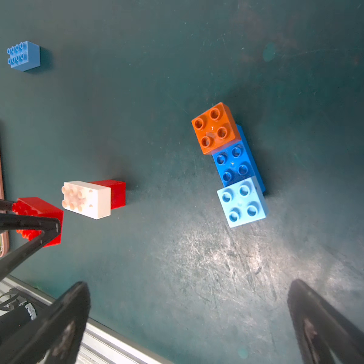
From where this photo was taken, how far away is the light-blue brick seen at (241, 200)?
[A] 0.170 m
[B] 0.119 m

[A]

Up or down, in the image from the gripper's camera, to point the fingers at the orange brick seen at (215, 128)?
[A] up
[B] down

[A]

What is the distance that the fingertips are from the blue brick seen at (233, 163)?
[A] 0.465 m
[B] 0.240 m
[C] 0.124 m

[C]

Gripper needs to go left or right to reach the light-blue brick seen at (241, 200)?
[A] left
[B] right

[B]

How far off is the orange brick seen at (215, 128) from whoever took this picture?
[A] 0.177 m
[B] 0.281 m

[A]

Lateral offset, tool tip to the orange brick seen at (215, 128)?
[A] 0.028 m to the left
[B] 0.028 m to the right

[B]

